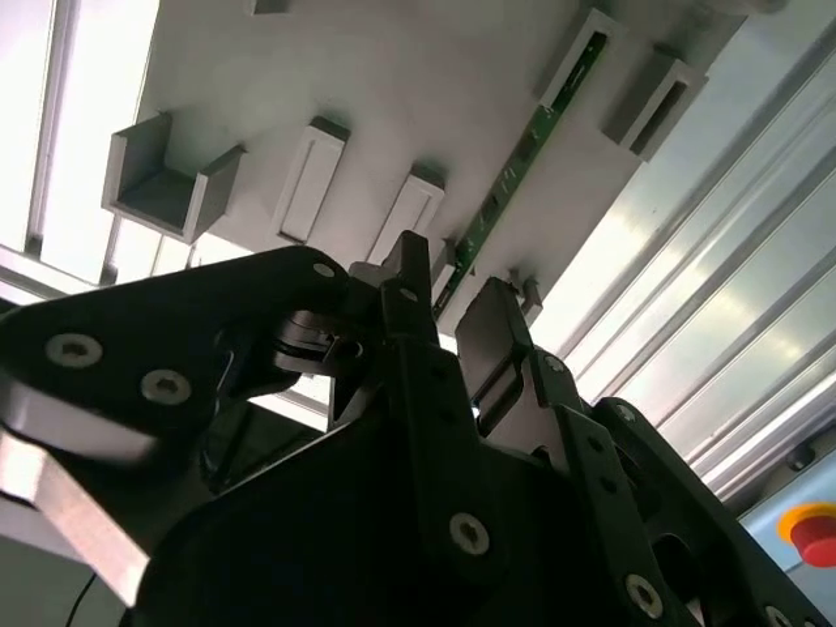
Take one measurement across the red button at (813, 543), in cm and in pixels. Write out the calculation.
Real size ≈ 2.5 cm
Endpoints: (813, 517), (813, 564)
Apparent size = 564 - 517 = 47 px
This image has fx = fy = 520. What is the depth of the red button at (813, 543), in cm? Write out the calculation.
Distance from the camera = focal length · real size / apparent size = 520 · 2.5 / 47 = 27.7 cm
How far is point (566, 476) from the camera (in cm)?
8.6
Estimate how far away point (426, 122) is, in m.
0.220
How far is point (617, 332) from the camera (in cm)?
28.2
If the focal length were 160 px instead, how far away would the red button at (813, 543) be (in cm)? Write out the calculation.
Distance from the camera = focal length · real size / apparent size = 160 · 2.5 / 47 = 8.5 cm
